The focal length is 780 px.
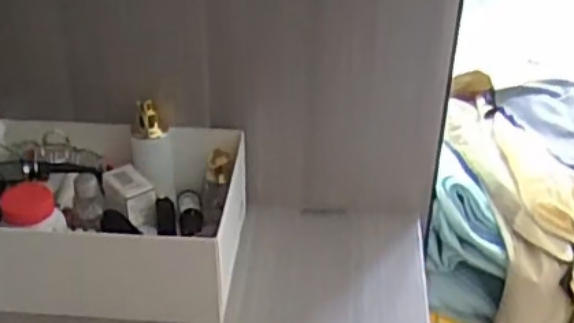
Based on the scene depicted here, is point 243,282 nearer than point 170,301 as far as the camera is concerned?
No

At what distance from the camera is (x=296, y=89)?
0.962m

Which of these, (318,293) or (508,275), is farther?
(508,275)

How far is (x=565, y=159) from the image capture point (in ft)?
3.771

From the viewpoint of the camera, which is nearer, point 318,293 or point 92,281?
point 92,281

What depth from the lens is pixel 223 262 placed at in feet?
2.570

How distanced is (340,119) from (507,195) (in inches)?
10.95

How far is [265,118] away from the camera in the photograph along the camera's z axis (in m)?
0.967

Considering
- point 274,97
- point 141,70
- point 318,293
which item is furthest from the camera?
point 141,70

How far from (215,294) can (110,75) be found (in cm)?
46.5

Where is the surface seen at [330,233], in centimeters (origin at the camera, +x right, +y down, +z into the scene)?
(5.2, 8.6, 92.9)

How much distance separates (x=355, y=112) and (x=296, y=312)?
28.1 cm

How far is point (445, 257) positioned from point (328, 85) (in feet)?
0.987

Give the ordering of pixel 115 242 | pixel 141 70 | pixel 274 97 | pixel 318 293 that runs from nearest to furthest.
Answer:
pixel 115 242
pixel 318 293
pixel 274 97
pixel 141 70

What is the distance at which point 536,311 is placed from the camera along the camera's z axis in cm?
101.6

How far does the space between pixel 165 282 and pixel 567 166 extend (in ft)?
2.135

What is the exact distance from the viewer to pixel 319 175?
983mm

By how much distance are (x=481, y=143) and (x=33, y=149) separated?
64.9cm

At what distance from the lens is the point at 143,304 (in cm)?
76.8

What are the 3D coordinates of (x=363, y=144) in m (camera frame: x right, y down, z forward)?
(0.096, -0.021, 0.986)

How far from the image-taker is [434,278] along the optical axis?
3.579ft

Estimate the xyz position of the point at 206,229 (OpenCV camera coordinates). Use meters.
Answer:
(-0.093, 0.078, 0.892)

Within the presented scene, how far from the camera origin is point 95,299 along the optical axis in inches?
30.00
